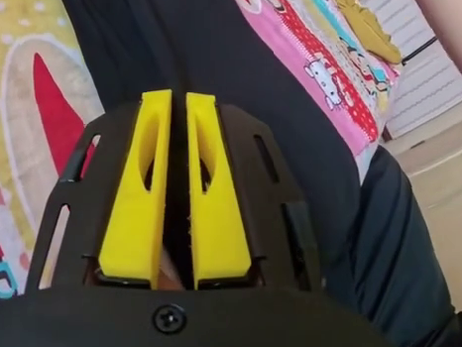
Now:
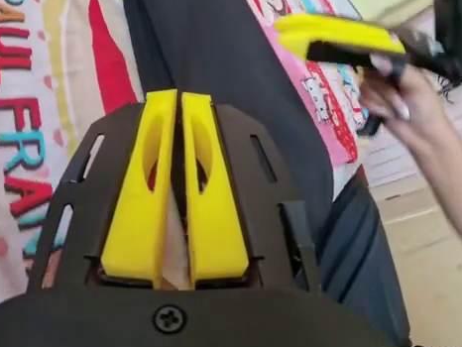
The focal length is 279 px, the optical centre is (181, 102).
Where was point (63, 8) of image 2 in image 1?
[0, 88]
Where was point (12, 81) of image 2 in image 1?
out of view
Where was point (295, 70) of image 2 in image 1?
[296, 56]
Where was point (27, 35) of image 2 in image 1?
out of view
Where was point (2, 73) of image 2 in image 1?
out of view
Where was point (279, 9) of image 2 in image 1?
out of view
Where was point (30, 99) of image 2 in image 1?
out of view
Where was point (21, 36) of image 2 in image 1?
out of view
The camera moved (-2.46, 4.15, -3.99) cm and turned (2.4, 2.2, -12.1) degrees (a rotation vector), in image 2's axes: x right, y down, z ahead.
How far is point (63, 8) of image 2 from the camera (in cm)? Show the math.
Same point in image 1: (0, 88)
Lens distortion: too large to triangulate
Depth ≈ 18.0 cm
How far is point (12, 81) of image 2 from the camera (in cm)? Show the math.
Same point in image 1: out of view, so can't triangulate
Depth ≈ 13.2 cm
